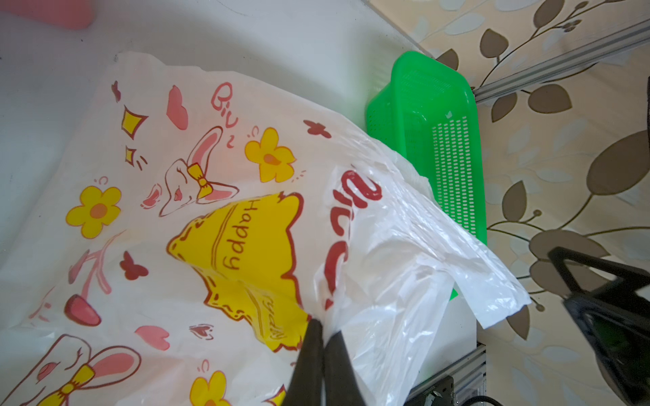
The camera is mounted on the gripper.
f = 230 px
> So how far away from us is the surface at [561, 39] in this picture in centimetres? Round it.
53
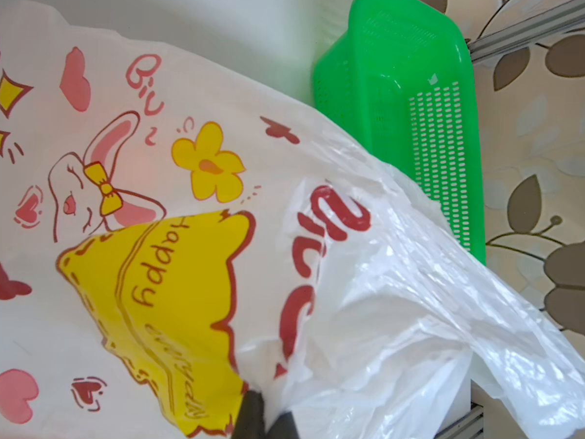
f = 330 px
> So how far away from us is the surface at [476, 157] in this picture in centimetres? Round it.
50
